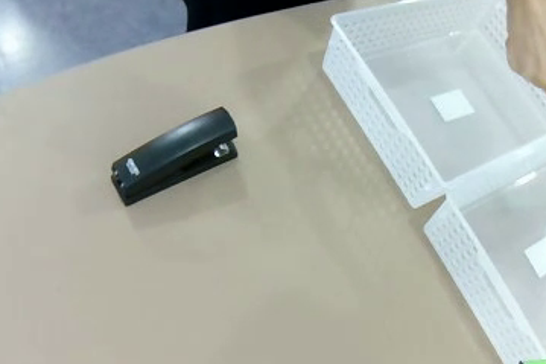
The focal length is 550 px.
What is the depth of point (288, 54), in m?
0.596
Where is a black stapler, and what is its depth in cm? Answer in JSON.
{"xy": [199, 145], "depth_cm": 46.8}
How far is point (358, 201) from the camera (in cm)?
55.0
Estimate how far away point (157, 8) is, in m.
1.705
